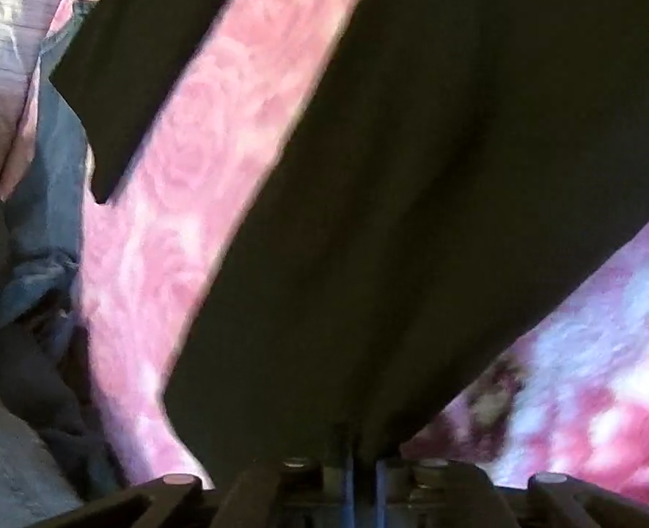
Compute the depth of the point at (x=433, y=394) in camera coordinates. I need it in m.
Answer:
0.186 m
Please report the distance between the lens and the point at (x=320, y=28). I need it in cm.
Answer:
25.9 cm
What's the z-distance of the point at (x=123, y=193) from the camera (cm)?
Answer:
41.3 cm
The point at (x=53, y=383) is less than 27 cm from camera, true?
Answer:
no
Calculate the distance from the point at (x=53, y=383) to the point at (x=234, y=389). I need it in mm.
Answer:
208 mm
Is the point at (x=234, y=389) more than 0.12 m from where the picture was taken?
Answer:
yes
